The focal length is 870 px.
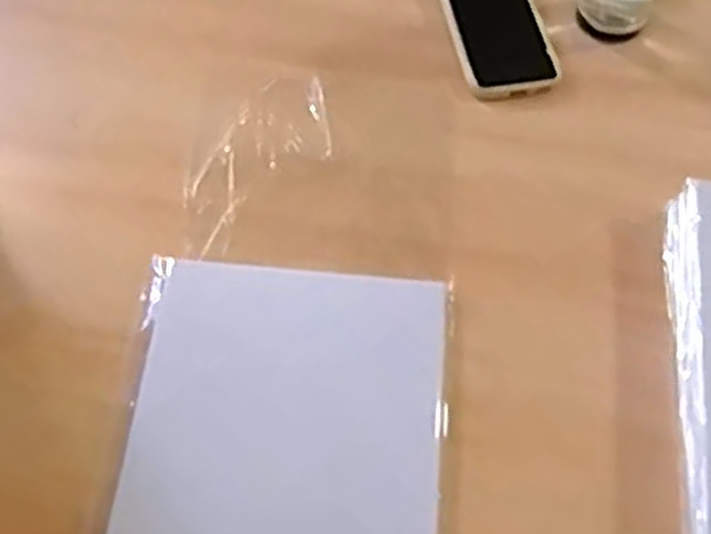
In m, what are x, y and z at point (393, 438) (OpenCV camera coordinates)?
(0.026, 0.116, 0.595)

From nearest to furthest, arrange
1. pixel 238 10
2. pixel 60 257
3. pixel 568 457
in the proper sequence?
pixel 568 457 → pixel 60 257 → pixel 238 10

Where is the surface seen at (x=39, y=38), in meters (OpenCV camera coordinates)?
(-0.302, -0.219, 0.822)

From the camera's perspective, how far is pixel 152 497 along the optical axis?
575mm

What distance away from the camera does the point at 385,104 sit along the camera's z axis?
0.756 m

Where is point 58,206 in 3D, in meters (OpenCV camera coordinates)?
(-0.240, -0.049, 0.701)

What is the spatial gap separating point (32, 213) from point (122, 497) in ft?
0.828

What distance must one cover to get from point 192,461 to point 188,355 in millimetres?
76

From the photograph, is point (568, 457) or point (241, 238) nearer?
point (568, 457)

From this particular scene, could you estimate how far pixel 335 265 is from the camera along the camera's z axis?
2.173ft

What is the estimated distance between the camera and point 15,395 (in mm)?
612

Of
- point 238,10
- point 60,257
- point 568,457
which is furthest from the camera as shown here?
point 238,10

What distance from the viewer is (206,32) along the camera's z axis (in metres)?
0.814

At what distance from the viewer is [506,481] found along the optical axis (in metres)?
0.594

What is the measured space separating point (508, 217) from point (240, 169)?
0.222 metres

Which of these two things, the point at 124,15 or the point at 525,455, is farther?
the point at 124,15

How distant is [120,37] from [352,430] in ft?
1.490

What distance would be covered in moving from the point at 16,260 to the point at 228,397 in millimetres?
206

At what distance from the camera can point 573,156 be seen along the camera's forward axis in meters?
0.728

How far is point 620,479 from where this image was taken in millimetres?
586

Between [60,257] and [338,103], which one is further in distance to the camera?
[338,103]

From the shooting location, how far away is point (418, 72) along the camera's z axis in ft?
2.546

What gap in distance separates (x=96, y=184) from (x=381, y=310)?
267mm
